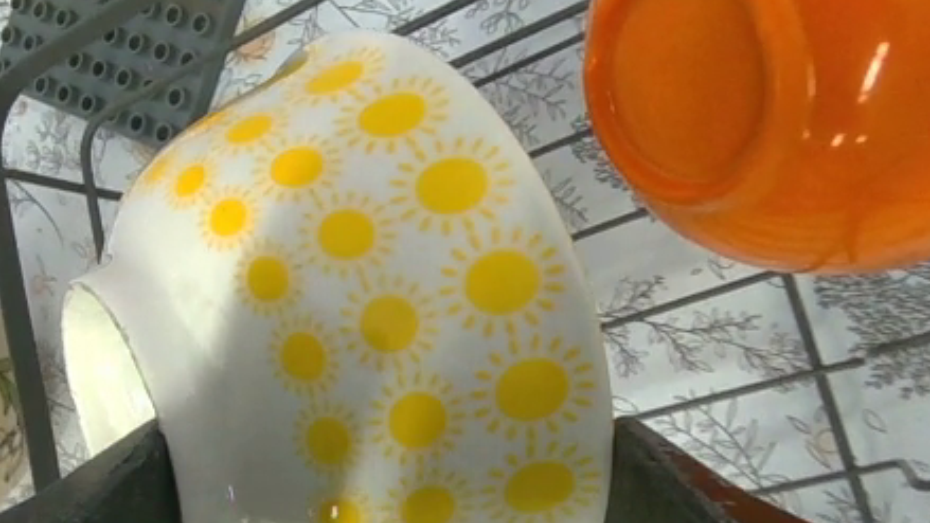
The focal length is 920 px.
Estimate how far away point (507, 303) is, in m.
0.129
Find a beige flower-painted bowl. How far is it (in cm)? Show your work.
Pixel: (331, 305)
Opposite edges: (181, 499), (566, 234)
Span in pixels = √((566 − 181)² + (499 − 234)²) = 467 px
Physical span ≈ 6.8 cm
Depth = focal length × physical span / span in pixels = 920 × 6.8 / 467 = 13.4 cm
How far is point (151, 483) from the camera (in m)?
0.123
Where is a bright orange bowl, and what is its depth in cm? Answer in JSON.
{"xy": [835, 60], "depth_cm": 18.0}
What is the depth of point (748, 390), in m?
0.289
